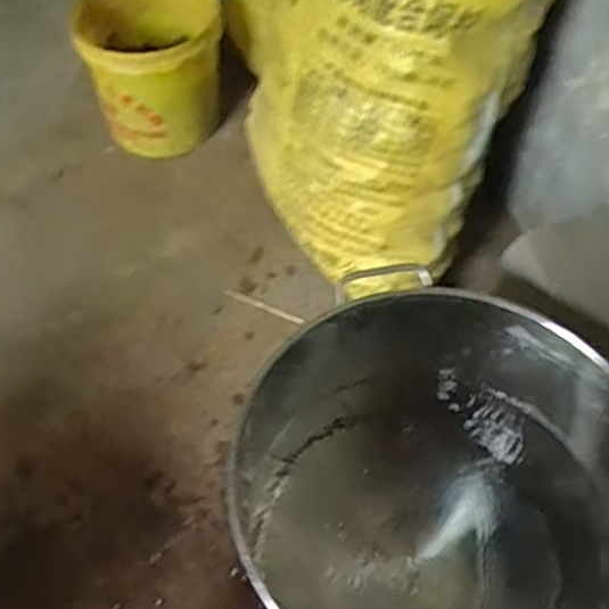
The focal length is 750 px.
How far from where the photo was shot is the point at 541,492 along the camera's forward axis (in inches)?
33.63

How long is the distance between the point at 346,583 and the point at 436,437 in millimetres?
206

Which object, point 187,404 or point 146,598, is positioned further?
point 187,404

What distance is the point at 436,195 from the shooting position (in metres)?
1.138

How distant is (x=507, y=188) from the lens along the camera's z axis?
1.390 m

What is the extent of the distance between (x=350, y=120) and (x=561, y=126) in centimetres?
37.7

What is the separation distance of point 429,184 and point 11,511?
2.545ft

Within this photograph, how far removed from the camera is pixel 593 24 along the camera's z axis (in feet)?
3.521

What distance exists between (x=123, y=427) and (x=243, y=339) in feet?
0.825

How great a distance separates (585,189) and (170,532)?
825 millimetres

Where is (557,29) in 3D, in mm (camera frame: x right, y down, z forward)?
(381, -416, 1148)

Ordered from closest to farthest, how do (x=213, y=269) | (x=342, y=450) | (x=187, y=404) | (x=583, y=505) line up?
(x=583, y=505), (x=342, y=450), (x=187, y=404), (x=213, y=269)

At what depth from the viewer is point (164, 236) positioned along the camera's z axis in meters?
1.391

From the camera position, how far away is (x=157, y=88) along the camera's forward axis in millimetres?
1340

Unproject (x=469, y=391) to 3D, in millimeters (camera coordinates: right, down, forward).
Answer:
(210, 110, 967)

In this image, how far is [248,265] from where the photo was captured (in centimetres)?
135.1

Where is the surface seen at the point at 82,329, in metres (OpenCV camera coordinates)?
(-0.380, 0.043, 1.279)

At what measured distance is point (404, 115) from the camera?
1.042 m

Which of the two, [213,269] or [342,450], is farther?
[213,269]

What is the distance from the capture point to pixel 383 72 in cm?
101.5

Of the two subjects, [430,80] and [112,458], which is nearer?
[430,80]

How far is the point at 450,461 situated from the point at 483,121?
1.618 ft

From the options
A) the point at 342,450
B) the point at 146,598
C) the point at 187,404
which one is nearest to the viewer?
the point at 342,450
